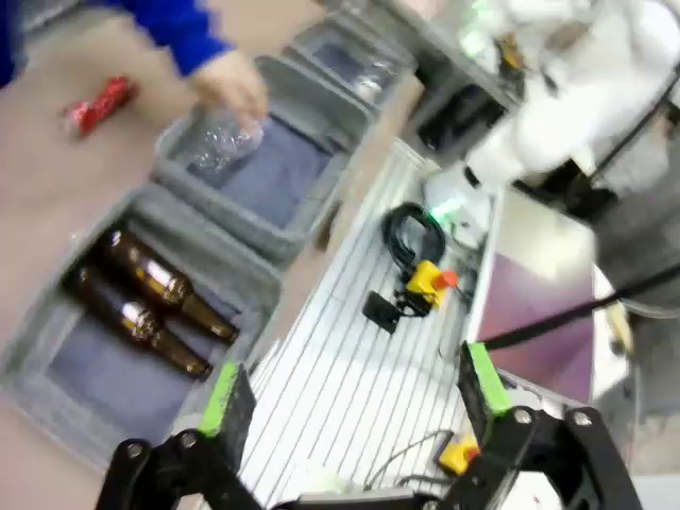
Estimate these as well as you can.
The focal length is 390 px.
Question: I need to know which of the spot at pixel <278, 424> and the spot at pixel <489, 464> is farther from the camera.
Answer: The spot at pixel <278, 424>

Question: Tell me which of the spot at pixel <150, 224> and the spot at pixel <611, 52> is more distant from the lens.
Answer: The spot at pixel <611, 52>

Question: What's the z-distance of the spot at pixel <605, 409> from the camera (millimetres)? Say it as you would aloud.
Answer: Seven hundred seventy-six millimetres

